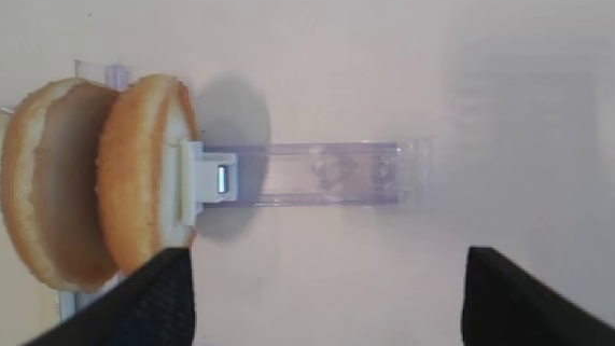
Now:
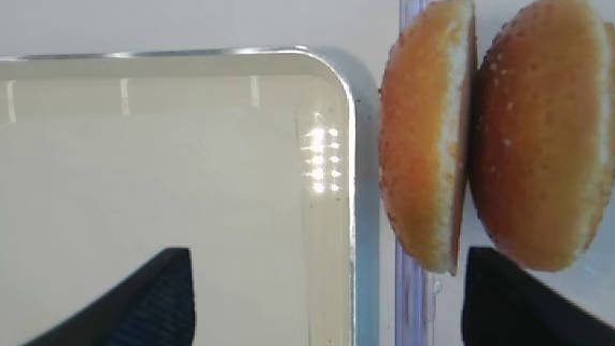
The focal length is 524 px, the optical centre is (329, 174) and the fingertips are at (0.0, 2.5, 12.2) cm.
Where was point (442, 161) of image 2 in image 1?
[21, 206]
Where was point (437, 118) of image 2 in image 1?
[15, 174]
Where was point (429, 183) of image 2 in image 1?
[16, 223]
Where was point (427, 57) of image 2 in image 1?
[16, 128]
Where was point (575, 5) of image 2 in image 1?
[145, 86]
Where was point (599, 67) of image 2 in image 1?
[140, 134]
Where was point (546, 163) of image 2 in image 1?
[110, 204]
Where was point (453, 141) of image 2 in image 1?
[29, 192]
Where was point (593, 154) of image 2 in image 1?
[136, 196]
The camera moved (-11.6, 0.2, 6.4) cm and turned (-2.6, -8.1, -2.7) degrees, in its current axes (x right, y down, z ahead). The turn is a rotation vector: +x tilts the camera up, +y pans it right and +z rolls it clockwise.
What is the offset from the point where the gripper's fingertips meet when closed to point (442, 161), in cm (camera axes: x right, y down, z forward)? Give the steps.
Same point in image 1: (21, 206)
Lens distortion: small
Corrected for the turn = (21, 206) rotated by (2.6, 8.1, 2.7) degrees = (113, 169)
Disparity in x = 113 - 442 = -329 px
Pixels from centre = 113 - 329 = -216 px
Depth = (focal length · move right - pixels from centre · move ahead) / disparity = (524 · (-11.6) - (-216) · 6.4) / (-329) = (-6078.4 - (-1382.4)) / (-329) = -4696 / (-329) = 14.3 cm
Right of the camera = (x - centre x) · depth / focal length = (442 - 329) · 14.3 / 524 = 3.1 cm
Down from the camera = (y - centre y) · depth / focal length = (161 - 174) · 14.3 / 524 = -0.4 cm
From the fingertips = (right, down, depth) - fingertips = (3.1, -0.4, 14.3) - (0.0, 2.5, 12.2) = (3.1, -2.9, 2.1) cm
Would closing now pinch that exact spot? no
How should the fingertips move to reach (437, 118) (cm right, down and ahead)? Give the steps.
Same point in image 1: (15, 174)
Lens distortion: small
Corrected for the turn = (15, 174) rotated by (2.6, 8.1, 2.7) degrees = (109, 139)
Disparity in x = 109 - 437 = -328 px
Pixels from centre = 109 - 329 = -220 px
Depth = (focal length · move right - pixels from centre · move ahead) / disparity = (524 · (-11.6) - (-220) · 6.4) / (-328) = (-6078.4 - (-1408)) / (-328) = -4670.4 / (-328) = 14.2 cm
Right of the camera = (x - centre x) · depth / focal length = (437 - 329) · 14.2 / 524 = 2.9 cm
Down from the camera = (y - centre y) · depth / focal length = (118 - 174) · 14.2 / 524 = -1.5 cm
From the fingertips = (right, down, depth) - fingertips = (2.9, -1.5, 14.2) - (0.0, 2.5, 12.2) = (2.9, -4.0, 2.0) cm
Would closing now pinch that exact spot? no
